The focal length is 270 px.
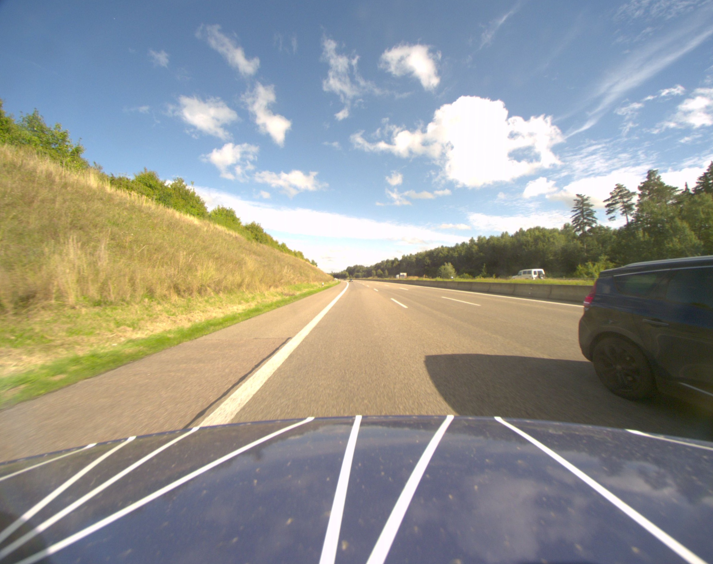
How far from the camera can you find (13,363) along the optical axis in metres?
5.67

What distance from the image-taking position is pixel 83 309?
8.31 m

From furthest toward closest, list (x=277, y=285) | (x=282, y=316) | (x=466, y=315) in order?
(x=277, y=285) > (x=282, y=316) > (x=466, y=315)

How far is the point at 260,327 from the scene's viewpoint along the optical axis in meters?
9.59

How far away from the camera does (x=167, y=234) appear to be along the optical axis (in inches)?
833

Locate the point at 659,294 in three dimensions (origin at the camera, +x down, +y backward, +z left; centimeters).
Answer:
(17, -350, -397)

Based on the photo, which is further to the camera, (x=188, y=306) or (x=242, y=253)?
(x=242, y=253)

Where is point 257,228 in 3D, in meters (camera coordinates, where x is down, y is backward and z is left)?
(-12.65, -63.86, 23.21)

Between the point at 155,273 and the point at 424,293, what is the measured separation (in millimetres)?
19057

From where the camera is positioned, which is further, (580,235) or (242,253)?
(580,235)

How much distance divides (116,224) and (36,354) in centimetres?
1383

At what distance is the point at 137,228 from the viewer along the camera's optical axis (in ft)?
60.5

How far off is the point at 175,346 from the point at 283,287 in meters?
23.3

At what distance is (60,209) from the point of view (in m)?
12.8

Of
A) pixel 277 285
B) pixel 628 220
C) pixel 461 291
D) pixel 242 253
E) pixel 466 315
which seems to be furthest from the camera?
pixel 628 220

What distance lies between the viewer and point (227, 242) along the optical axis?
33946 millimetres

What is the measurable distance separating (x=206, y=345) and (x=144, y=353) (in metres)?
1.35

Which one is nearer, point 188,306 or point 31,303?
point 31,303

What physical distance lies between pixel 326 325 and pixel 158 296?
7545mm

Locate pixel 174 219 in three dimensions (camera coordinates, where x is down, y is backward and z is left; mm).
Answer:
(-5682, -24802, 16611)

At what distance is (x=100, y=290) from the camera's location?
9267 millimetres

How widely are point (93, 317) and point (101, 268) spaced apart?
2478 mm

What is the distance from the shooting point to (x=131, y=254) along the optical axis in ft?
44.1
